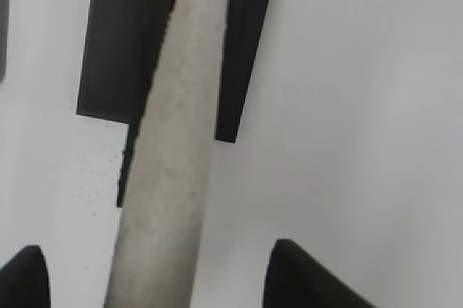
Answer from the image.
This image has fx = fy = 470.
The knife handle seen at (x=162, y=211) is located 1.5 in from the end effector's fingertips.
